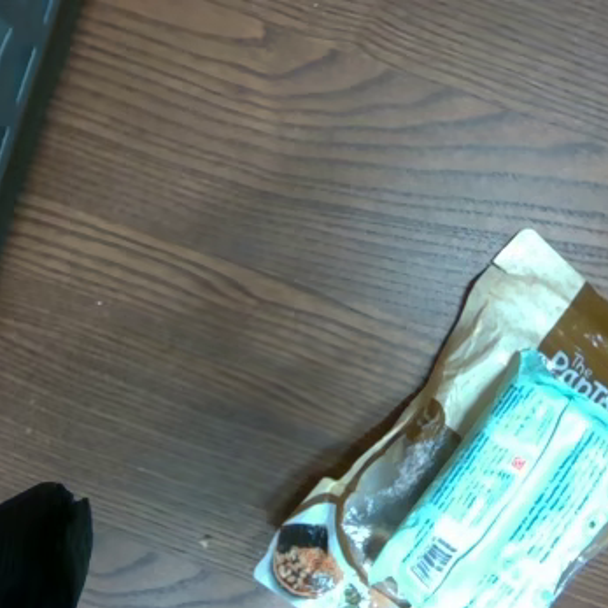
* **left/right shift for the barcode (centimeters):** right by 3.7
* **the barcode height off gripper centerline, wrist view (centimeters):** down by 13.9
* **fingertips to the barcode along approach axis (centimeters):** 11.0
